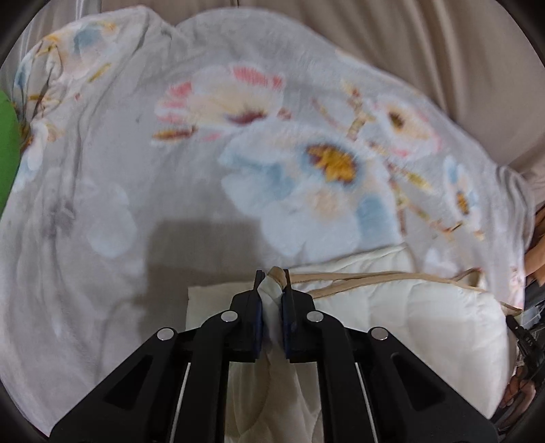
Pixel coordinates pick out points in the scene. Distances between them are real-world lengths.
- how far is it pixel 237,308 to pixel 349,54
Round it.
- Around 55 cm, point to point.
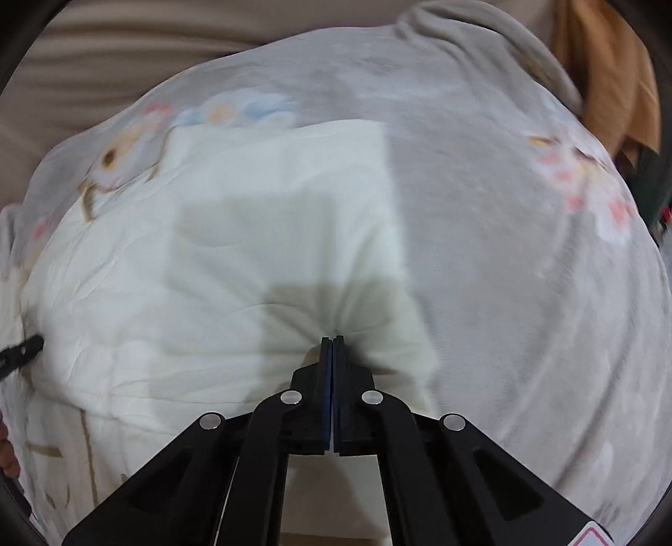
- how far is it pixel 176,415 to pixel 501,119
Round it.
- Around 42 cm, point to point.
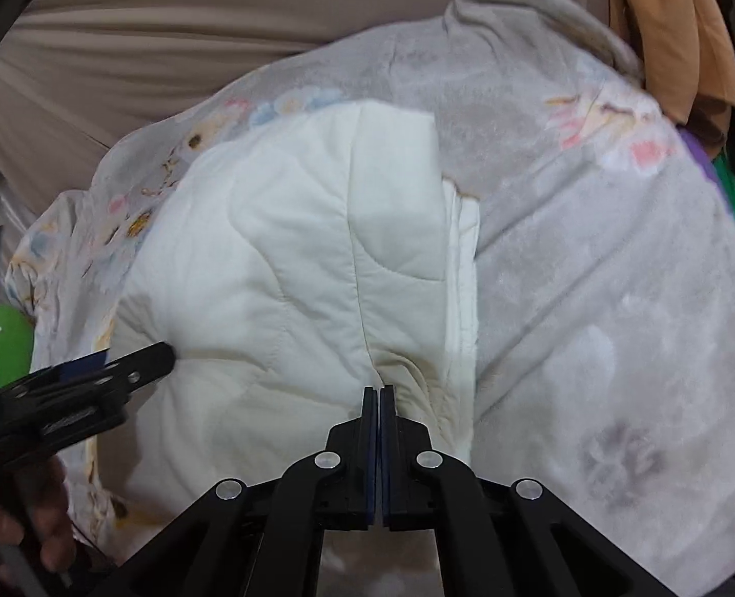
- how far is it pixel 384,205 to pixel 493,115
Round it.
- Around 29 cm, point to point.
